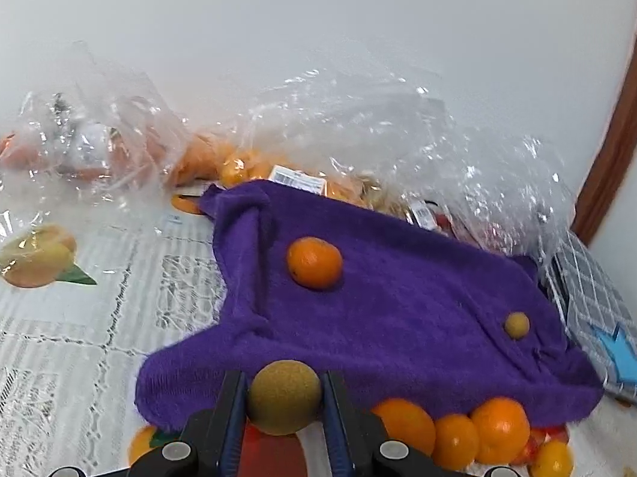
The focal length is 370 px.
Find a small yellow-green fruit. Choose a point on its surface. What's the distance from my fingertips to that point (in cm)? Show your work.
Where the fingertips would meet: at (282, 382), depth ≈ 13.1 cm
Small yellow-green fruit: at (283, 402), depth ≈ 10.9 cm
Forward = object depth - fingertip depth = 10.9 - 13.1 = -2.2 cm
Right of the fingertips ≈ 0.1 cm
Down from the fingertips ≈ 0.0 cm
Distance = √(forward² + right² + down²) = √((-2.2)² + 0.1² + 0.0²) = 2.2 cm
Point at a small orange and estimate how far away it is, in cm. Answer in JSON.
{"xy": [407, 421], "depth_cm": 16.7}
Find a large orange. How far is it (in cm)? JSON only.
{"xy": [500, 421], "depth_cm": 17.6}
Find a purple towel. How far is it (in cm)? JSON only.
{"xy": [410, 324], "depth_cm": 27.7}
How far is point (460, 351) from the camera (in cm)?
27.0
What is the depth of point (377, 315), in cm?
27.4
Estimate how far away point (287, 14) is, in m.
0.360
